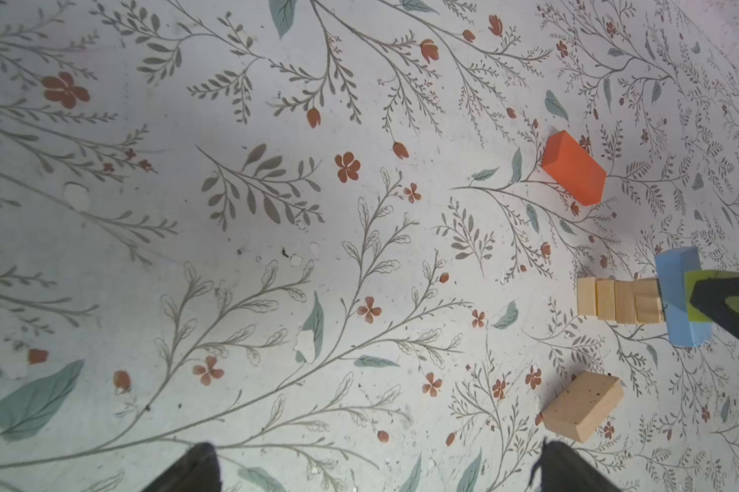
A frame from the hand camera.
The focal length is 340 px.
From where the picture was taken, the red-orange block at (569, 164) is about 11 inches away.
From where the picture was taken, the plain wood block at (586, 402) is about 10 inches away.
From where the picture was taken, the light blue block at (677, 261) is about 9 inches away.
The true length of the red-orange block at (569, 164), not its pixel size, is 3 inches.
